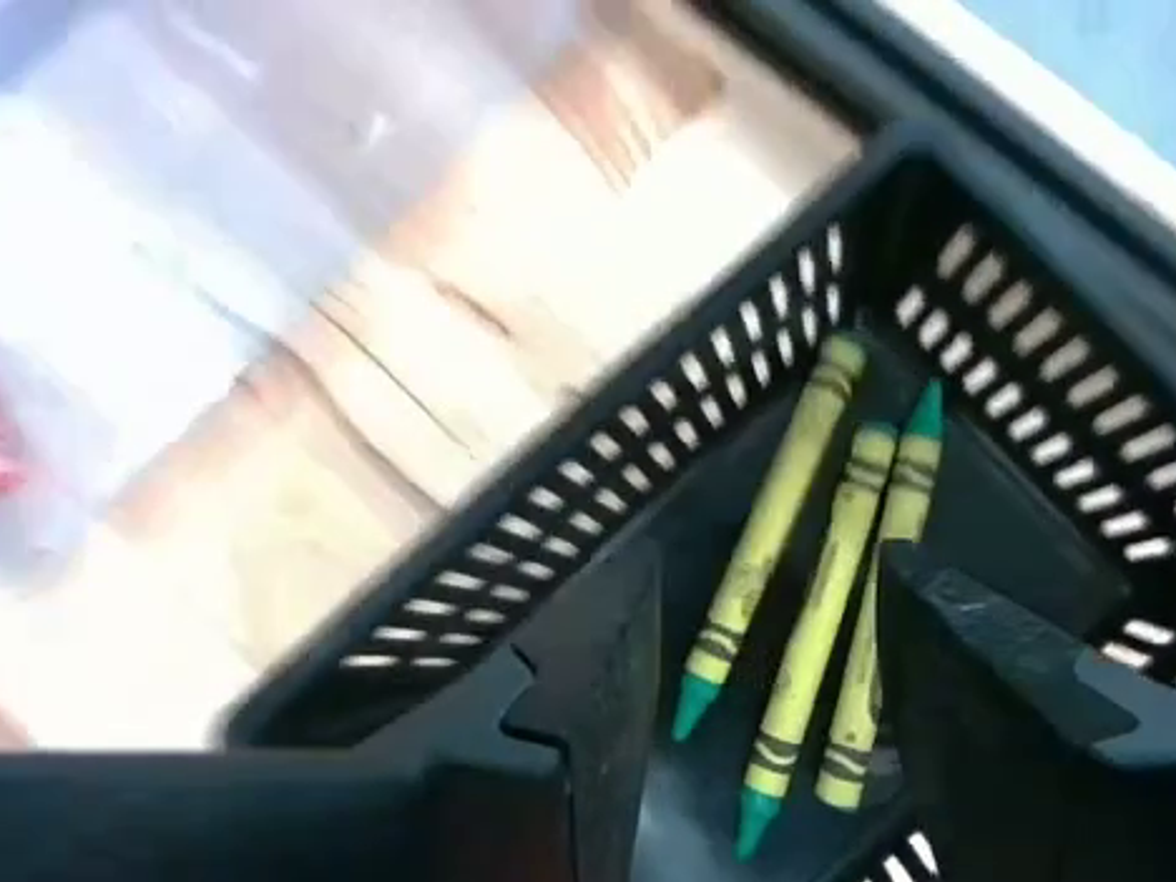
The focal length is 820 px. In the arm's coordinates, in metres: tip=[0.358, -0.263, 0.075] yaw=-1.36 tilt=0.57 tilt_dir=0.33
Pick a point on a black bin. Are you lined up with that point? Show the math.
Black bin: pixel (1089, 541)
Spot straight below the gripper: (774, 599)
Gap right in the picture ≈ 0.068 m
Gap up in the picture ≈ 0.012 m
Picture right, in the arm's axes = (cos(yaw), sin(yaw)) = (cos(-1.36), sin(-1.36)) = (0.209, -0.978)
Picture up, in the arm's axes = (-sin(yaw), cos(yaw)) = (0.978, 0.209)
Move = gap right × picture right + gap up × picture up = 0.068 × (0.209, -0.978) + 0.012 × (0.978, 0.209) = (0.026, -0.064) m
New position = tip + move = (0.358, -0.263) + (0.026, -0.064) = (0.384, -0.327) m
Distance to move = √(0.026² + (-0.064)²) = 0.069 m
Lined up (within 0.02 m)? 0.069 ≥ 0.02, so no
